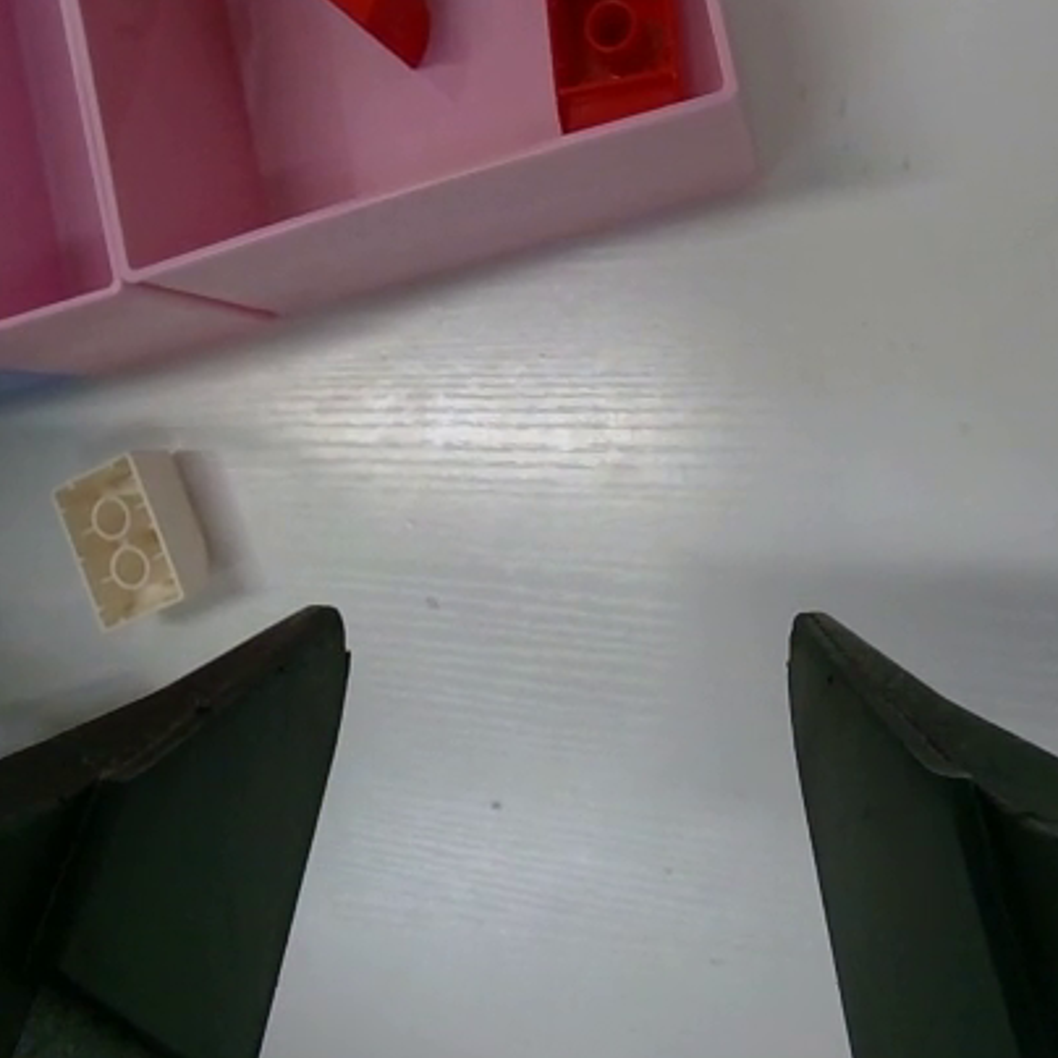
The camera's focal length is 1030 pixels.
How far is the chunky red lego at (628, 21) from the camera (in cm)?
25.9
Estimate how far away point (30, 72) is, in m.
0.323
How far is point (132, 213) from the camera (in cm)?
24.4
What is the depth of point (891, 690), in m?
0.109
